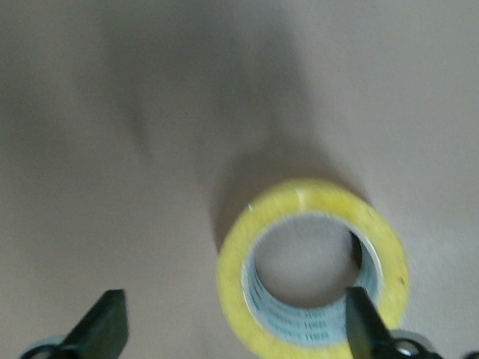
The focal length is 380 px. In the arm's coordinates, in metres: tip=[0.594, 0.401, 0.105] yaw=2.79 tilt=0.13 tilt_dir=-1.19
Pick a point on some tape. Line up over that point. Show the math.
Tape: at (300, 340)
Going straight down, the gripper lands at: (251, 255)
Gap right in the picture ≈ 0.028 m
Gap up in the picture ≈ -0.054 m
Picture right, in the arm's axes = (cos(yaw), sin(yaw)) = (cos(2.79), sin(2.79)) = (-0.939, 0.344)
Picture up, in the arm's axes = (-sin(yaw), cos(yaw)) = (-0.344, -0.939)
Move = gap right × picture right + gap up × picture up = 0.028 × (-0.939, 0.344) + (-0.054) × (-0.344, -0.939) = (-0.008, 0.060) m
Target = tip + move = (0.594, 0.401) + (-0.008, 0.060) = (0.586, 0.461) m
Length of the move = √((-0.008)² + 0.060²) = 0.061 m
Lined up to begin with (within 0.02 m)? 0.061 ≥ 0.02, so no
